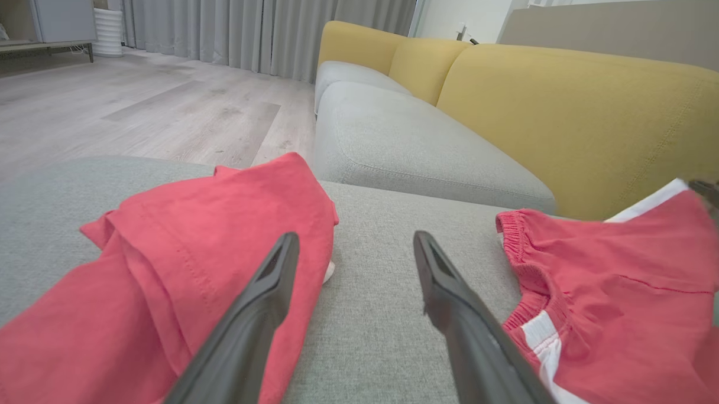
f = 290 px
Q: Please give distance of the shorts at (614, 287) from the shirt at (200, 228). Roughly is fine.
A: Somewhere around 12 inches.
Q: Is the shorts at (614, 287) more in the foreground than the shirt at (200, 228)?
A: No.
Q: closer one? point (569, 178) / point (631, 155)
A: Looks like point (631, 155).
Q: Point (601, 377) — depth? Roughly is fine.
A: Approximately 6 inches.
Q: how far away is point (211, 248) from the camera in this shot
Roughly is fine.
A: 5 inches.
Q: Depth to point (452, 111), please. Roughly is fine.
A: Roughly 54 inches from the viewpoint.
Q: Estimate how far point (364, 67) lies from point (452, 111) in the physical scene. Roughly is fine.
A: I'd say 52 inches.
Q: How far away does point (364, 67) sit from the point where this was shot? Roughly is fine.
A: Approximately 96 inches.
